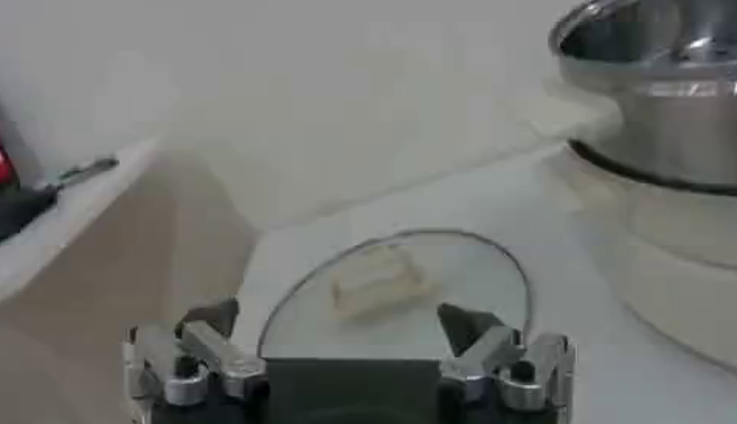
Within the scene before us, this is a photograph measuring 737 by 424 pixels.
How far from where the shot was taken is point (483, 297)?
51.8cm

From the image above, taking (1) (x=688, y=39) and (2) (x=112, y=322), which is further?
(2) (x=112, y=322)

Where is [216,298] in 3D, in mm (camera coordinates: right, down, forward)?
(-269, 153, 887)

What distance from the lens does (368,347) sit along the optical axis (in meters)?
0.510

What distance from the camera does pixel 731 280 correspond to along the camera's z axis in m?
0.330

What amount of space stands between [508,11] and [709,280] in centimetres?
44.2

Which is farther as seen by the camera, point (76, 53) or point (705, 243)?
point (76, 53)

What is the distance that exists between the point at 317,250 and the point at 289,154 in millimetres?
159

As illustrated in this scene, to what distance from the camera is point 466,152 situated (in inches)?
29.65

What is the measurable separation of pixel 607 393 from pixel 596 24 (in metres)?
0.293

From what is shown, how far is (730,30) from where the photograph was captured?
46.1 cm

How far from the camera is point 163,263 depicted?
0.862m

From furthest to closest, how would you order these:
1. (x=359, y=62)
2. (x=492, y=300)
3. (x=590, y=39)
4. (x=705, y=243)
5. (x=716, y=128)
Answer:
1. (x=359, y=62)
2. (x=492, y=300)
3. (x=590, y=39)
4. (x=705, y=243)
5. (x=716, y=128)

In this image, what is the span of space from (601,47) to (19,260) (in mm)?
551

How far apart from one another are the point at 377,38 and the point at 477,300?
372mm

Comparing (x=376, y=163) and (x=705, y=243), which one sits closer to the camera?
(x=705, y=243)

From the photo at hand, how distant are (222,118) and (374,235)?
28.7cm

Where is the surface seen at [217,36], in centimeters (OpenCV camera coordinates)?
(-21.1, -24.6, 68.9)

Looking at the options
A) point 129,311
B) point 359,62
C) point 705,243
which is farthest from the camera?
point 129,311

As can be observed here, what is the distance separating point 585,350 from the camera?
1.402 ft

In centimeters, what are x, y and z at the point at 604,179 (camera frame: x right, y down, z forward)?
(15.5, -2.2, 35.7)

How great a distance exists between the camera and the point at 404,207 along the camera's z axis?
2.395ft

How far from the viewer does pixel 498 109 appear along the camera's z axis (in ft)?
2.374
